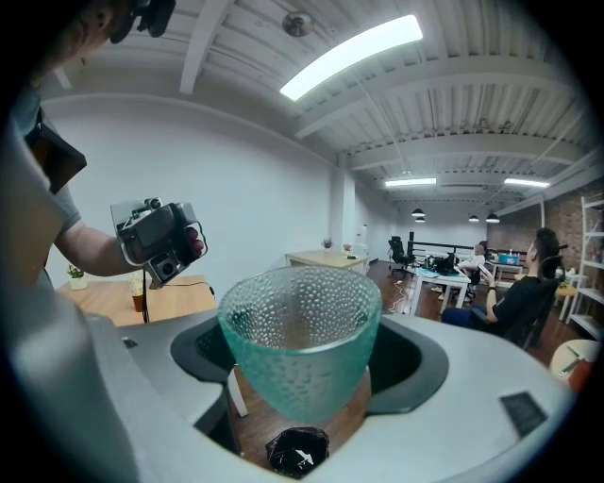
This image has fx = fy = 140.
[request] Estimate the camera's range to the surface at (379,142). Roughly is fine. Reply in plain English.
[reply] The depth is 228 cm.
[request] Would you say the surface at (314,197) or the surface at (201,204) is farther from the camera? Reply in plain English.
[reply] The surface at (314,197) sits farther back.
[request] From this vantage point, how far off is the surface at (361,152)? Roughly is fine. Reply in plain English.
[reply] That's 271 cm.
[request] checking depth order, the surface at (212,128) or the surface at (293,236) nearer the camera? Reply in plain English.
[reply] The surface at (212,128) is closer.
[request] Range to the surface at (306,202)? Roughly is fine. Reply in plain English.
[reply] Looks like 245 cm.
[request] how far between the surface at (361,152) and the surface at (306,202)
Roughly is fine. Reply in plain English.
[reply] They're about 179 cm apart.
